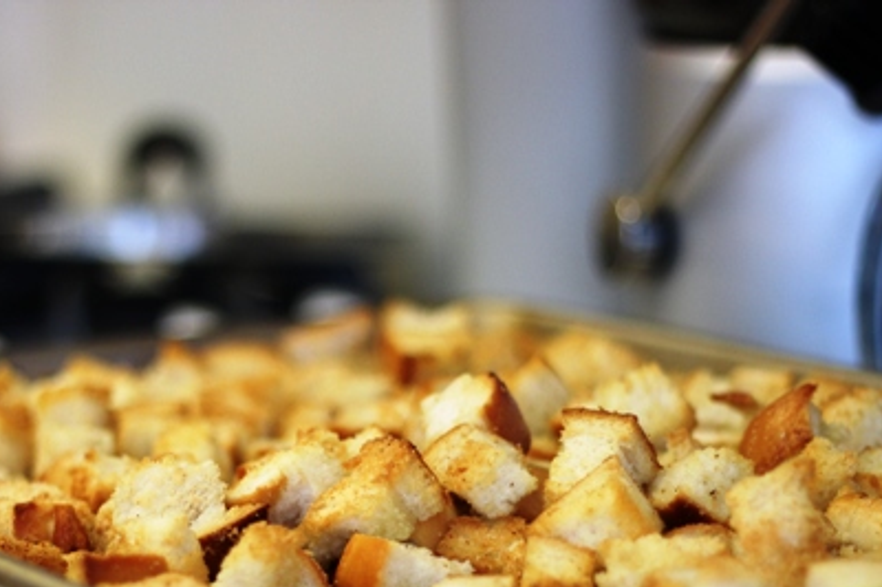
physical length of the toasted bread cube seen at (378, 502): 3.8 centimetres.
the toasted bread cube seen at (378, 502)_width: 2.4 centimetres.
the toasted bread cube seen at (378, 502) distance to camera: 70.9 centimetres.
